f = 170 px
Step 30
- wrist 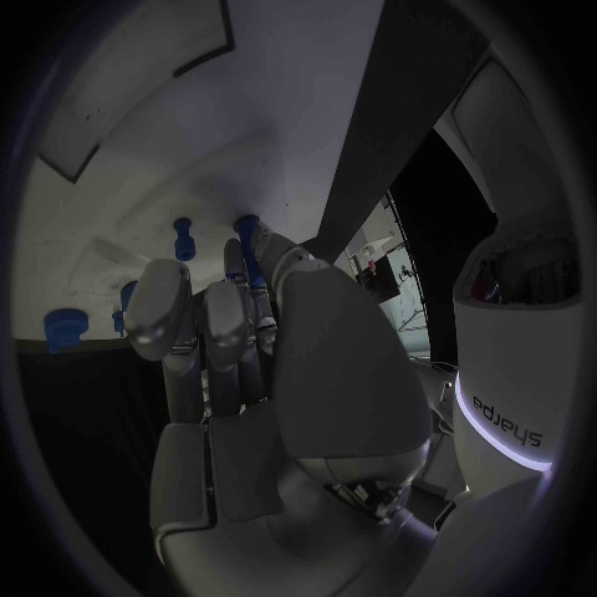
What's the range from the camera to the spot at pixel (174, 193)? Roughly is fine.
71 mm
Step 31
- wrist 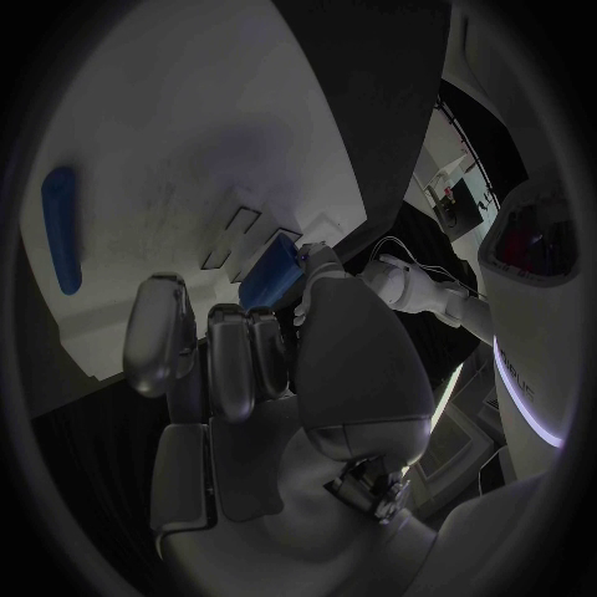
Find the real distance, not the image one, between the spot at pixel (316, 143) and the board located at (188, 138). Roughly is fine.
76 mm
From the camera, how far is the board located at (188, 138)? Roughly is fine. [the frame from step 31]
48 mm
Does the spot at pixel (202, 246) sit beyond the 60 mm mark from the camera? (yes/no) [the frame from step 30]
yes
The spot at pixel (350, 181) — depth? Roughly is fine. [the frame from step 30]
143 mm
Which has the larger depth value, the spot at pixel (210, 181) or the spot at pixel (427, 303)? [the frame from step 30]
the spot at pixel (427, 303)
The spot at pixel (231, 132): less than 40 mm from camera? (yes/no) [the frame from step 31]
no
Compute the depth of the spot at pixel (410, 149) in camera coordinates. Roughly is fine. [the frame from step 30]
119 mm
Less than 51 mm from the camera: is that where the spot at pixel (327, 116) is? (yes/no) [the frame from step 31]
no
